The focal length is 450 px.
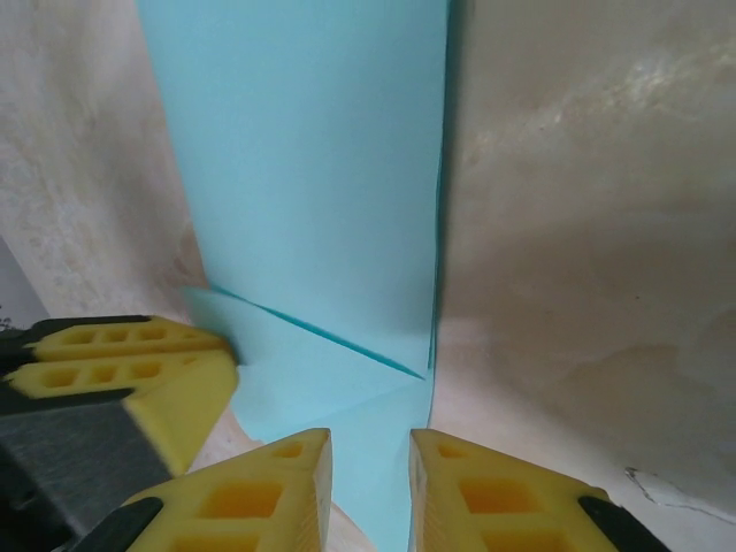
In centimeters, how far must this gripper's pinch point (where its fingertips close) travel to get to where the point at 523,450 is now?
3.4

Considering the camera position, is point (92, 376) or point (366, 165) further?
point (92, 376)

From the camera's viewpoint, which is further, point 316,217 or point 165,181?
point 165,181

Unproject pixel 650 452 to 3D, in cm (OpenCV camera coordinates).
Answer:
(4.9, 3.0, 7.8)

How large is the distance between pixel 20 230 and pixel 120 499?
0.42m

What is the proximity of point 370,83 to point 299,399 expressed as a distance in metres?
0.12

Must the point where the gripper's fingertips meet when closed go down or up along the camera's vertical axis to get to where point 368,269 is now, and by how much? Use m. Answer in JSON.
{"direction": "up", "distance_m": 0.038}

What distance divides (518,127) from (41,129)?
0.876 ft

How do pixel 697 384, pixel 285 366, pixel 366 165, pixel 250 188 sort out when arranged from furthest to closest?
pixel 285 366
pixel 250 188
pixel 366 165
pixel 697 384

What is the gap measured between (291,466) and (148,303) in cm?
20.2

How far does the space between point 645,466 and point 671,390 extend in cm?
1.8

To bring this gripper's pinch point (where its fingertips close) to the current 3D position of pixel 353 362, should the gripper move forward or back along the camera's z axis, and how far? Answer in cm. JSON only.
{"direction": "forward", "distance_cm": 3.4}

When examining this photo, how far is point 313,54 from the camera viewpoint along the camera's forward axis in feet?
0.29

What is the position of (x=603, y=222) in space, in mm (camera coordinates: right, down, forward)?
(35, -9, 67)

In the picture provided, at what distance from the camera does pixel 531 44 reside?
63 mm

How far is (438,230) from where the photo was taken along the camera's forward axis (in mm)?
89

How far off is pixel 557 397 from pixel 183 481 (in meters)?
0.07

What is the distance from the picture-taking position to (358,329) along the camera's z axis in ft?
0.40

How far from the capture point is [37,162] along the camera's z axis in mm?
278

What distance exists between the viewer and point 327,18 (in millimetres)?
84

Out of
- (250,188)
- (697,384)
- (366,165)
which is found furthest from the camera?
(250,188)

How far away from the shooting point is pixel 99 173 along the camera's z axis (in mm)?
207

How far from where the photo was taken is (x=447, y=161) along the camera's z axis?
0.263ft

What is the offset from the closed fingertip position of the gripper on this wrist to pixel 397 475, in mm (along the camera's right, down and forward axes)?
(9, 26, 48)

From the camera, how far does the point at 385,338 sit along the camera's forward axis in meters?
0.11

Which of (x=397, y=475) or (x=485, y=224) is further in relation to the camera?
(x=397, y=475)

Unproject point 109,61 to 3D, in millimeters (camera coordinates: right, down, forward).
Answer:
(-87, -74, 151)
